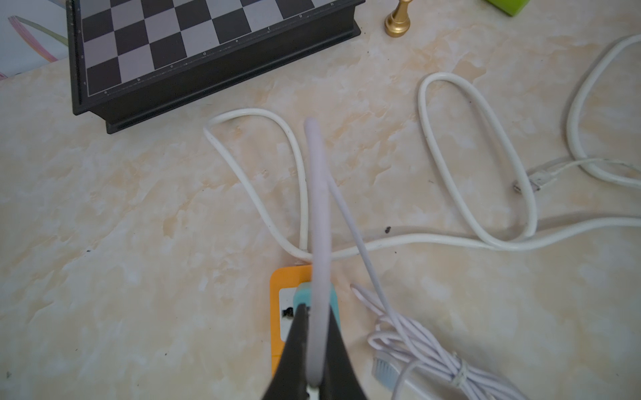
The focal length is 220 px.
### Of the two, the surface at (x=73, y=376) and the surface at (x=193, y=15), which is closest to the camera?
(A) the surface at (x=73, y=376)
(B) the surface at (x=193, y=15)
(A) the surface at (x=73, y=376)

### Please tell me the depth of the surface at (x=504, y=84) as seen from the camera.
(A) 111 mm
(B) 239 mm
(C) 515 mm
(B) 239 mm

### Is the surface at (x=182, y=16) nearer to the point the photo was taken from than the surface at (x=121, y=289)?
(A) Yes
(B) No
(B) No

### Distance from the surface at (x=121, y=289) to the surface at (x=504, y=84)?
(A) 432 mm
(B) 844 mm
(A) 432 mm

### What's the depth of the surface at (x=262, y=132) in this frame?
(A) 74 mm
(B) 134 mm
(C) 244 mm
(C) 244 mm

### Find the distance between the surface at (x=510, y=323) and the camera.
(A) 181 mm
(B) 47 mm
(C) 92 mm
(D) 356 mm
(A) 181 mm

